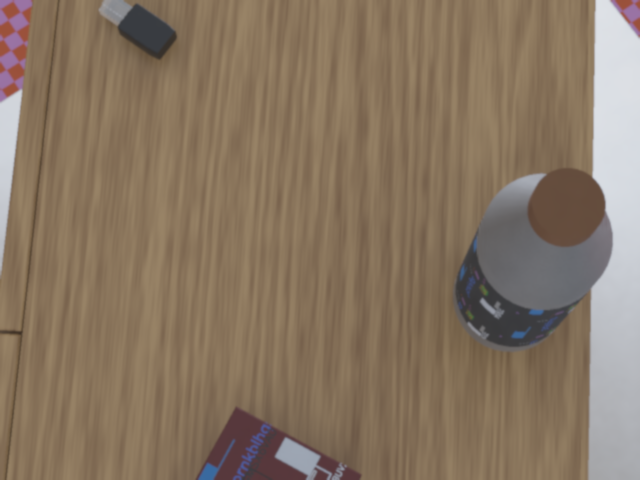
Query: Where along the depth axis is the plug located at [140, 27], counting from the camera? Use a full sentence.
Result: The distance from the camera to the plug located at [140, 27] is 799 millimeters.
Query: What's the distance between point [47, 0] and the bottle located at [533, 259]? Use a full sentence.
Result: The Euclidean distance from point [47, 0] to the bottle located at [533, 259] measures 334 millimeters.
Query: depth from camera for the bottle located at [533, 259]
Use a full sentence.
Result: The depth of the bottle located at [533, 259] is 629 millimeters.
Query: What's the distance from my viewpoint to point [185, 125]? Use a full sentence.
Result: Point [185, 125] sits 800 millimeters from the camera.
Query: Point [0, 225] or point [307, 282]: which one is nearer the camera? Use a full sentence.
Result: Between point [0, 225] and point [307, 282], the one more in the foreground is point [307, 282].
Query: Could you estimate how far point [47, 0] is from the camera? Use a full sentence.
Result: The picture puts point [47, 0] at a depth of 816 millimeters.
Query: Taking point [486, 261] as the closer one, how much farther is point [113, 99]? Use a full sentence.
Result: The depth offset of point [113, 99] relative to point [486, 261] is 149 millimeters.
Query: What's the range from the camera to point [271, 294]? Use a full sentence.
Result: In this image, the depth of point [271, 294] is roughly 778 millimeters.
